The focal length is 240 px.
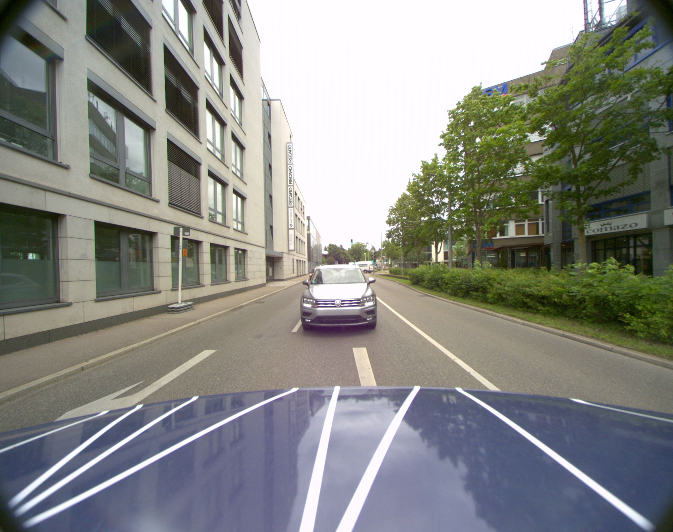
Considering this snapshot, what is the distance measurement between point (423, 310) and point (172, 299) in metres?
9.36

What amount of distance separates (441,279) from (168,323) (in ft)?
39.6

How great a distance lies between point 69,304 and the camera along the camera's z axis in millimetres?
5376

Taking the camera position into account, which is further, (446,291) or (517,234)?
(517,234)

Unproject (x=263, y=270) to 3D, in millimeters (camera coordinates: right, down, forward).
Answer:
(-6072, 148, 19395)

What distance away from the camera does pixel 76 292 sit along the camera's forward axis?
5523mm

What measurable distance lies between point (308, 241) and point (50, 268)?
164 feet

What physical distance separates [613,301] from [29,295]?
11.9 metres

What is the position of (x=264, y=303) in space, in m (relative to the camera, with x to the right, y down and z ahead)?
(-3.70, 1.74, 11.95)

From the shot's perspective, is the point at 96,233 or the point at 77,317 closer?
the point at 77,317

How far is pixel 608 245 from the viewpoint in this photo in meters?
18.4

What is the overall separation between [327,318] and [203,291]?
323 inches

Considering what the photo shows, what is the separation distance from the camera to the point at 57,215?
5.19 m

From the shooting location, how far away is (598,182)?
11561 millimetres

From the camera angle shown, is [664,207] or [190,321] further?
[664,207]

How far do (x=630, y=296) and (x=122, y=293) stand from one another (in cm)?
1227

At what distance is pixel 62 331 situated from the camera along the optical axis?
5229 millimetres

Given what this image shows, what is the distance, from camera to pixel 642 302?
4.33 metres

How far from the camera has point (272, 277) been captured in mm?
25650

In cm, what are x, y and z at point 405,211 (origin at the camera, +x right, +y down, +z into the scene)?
(945, -797, 3276)

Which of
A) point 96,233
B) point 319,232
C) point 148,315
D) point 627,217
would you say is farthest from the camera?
point 319,232

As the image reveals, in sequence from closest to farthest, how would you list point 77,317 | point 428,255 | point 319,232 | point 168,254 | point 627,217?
1. point 77,317
2. point 168,254
3. point 627,217
4. point 428,255
5. point 319,232

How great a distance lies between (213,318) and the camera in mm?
8091
